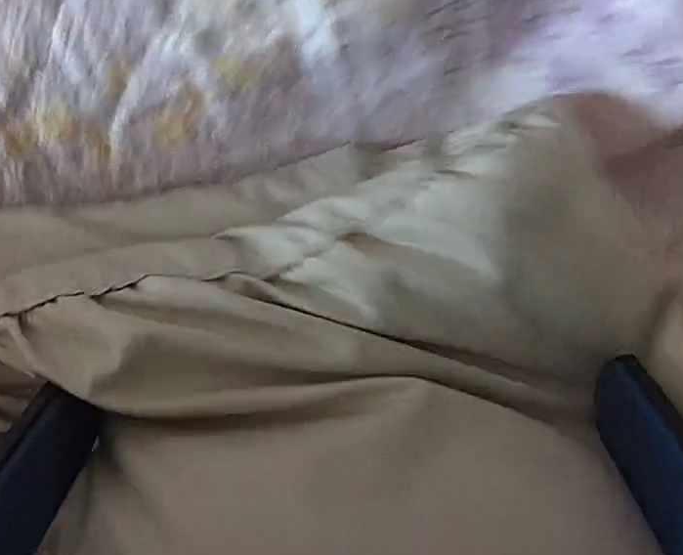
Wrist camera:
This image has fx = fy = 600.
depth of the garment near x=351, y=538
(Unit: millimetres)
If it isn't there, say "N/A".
89 mm
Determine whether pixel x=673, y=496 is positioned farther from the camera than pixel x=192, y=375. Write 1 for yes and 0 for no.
0
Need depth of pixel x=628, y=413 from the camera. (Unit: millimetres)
90 mm
